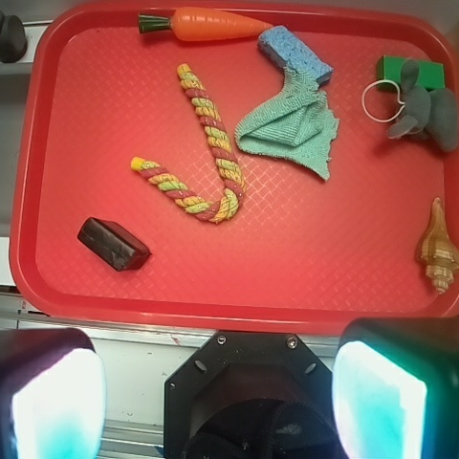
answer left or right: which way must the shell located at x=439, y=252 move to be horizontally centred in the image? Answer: Left.
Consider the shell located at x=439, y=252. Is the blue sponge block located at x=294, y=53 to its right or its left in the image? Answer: Left.
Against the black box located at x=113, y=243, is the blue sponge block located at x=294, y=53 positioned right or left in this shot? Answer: Right.
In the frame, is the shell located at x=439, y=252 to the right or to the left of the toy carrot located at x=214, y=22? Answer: Right.
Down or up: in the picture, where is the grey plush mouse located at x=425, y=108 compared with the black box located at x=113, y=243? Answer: Up.
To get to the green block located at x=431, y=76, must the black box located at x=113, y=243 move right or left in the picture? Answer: Right.
